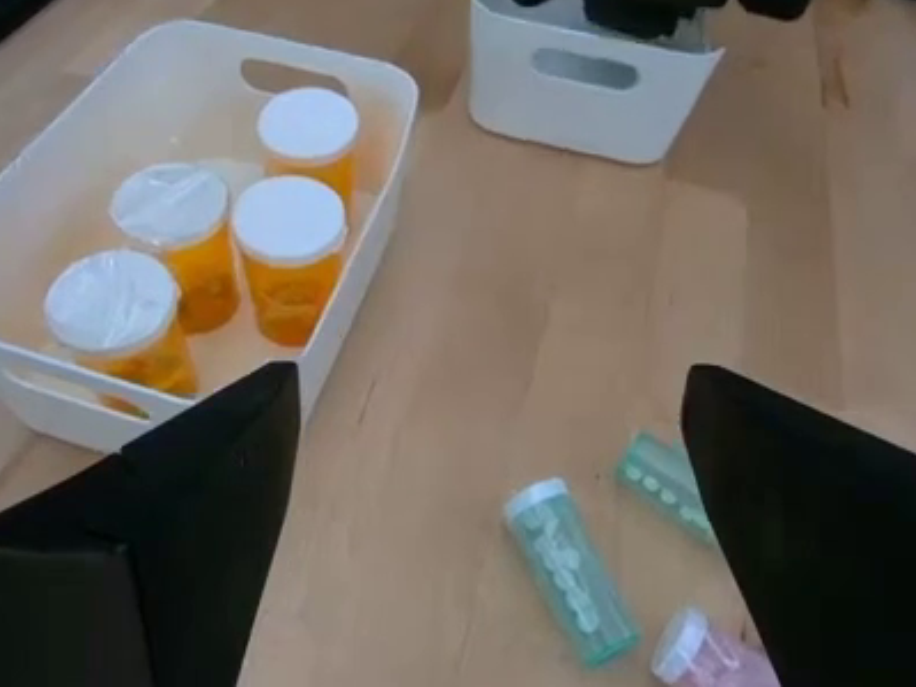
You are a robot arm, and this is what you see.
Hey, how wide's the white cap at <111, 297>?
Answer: 4.3 centimetres wide.
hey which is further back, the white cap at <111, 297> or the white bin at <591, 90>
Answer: The white bin is the more distant one.
